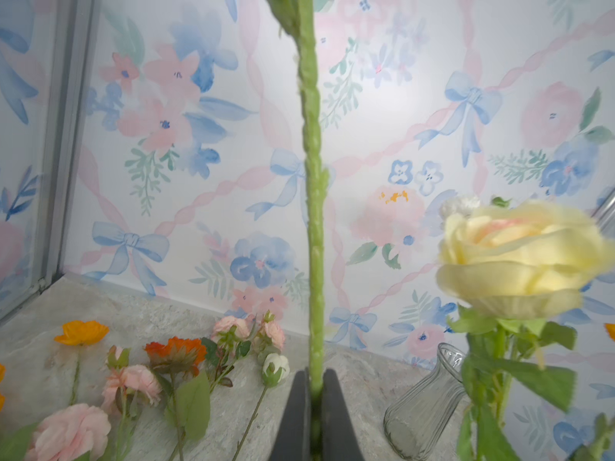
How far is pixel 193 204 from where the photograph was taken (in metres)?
0.545

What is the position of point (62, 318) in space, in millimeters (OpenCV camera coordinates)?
(-422, 142, 452)

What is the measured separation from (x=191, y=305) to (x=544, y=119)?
92.4cm

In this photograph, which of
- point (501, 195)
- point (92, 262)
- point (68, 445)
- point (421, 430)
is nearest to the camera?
point (68, 445)

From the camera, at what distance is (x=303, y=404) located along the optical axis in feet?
0.241

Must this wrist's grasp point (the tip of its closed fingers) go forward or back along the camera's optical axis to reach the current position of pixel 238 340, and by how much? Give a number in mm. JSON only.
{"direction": "forward", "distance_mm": 426}

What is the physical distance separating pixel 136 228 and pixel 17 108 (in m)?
0.237

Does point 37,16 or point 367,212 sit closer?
point 37,16

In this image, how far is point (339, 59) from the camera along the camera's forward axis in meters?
0.493

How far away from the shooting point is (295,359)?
0.604m

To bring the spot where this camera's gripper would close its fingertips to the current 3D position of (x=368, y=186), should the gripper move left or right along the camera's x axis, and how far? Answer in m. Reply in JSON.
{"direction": "right", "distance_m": 0.140}

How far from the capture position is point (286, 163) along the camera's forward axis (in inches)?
21.46

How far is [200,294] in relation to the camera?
62.0cm

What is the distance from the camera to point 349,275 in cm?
66.9

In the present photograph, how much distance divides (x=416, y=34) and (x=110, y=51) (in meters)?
0.542

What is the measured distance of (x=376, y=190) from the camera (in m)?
0.597

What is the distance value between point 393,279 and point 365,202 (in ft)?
0.752

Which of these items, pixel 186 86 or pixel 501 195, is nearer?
pixel 186 86

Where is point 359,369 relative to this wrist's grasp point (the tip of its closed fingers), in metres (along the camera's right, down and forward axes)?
(0.136, 0.290, 0.574)

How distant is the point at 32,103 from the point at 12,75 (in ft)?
0.155

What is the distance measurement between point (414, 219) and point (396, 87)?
286 millimetres

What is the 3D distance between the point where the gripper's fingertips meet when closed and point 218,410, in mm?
438

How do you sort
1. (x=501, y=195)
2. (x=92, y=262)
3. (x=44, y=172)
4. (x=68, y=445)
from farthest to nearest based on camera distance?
(x=501, y=195) → (x=92, y=262) → (x=44, y=172) → (x=68, y=445)

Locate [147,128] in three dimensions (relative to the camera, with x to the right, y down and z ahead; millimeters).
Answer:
(-294, -174, 484)

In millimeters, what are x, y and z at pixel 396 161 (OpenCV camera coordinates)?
(202, -145, 580)

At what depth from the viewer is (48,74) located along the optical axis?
1.319ft

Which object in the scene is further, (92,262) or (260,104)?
(92,262)
